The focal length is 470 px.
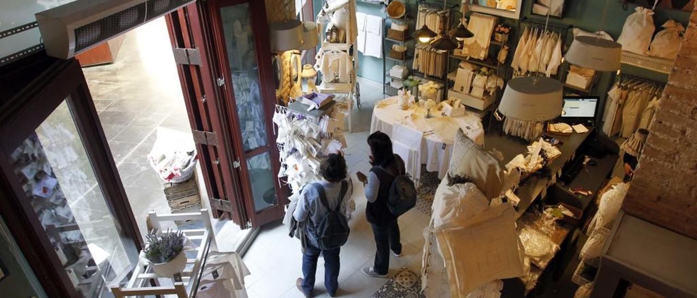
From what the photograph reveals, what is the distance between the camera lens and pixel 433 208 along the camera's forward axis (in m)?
3.46

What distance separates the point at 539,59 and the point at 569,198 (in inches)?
98.6

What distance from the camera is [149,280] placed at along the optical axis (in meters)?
3.11

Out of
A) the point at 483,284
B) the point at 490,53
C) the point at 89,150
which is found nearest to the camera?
the point at 89,150

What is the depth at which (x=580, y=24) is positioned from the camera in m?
6.29

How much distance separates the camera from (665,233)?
260cm

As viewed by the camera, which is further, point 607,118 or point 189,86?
point 607,118

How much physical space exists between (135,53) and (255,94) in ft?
27.0

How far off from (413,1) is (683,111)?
19.8 feet

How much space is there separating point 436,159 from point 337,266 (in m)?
1.99

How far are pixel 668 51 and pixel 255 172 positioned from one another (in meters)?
4.90

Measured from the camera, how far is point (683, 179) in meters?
2.49

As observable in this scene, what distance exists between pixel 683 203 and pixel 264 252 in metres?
3.91

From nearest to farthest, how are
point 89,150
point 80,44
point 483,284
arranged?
point 80,44 < point 89,150 < point 483,284

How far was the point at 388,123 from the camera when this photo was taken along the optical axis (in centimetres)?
600

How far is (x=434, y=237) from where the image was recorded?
3461 millimetres

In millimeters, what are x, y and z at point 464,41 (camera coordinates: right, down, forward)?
(1776, -1643, 7207)

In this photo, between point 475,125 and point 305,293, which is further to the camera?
point 475,125

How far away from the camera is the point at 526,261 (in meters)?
4.09

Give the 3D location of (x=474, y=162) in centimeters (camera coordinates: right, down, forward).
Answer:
(85, 9, 319)

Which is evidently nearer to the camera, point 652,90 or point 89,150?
point 89,150

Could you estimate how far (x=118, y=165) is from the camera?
6.78 meters

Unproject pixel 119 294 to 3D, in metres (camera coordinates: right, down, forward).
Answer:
(-1.16, 0.74, 2.38)
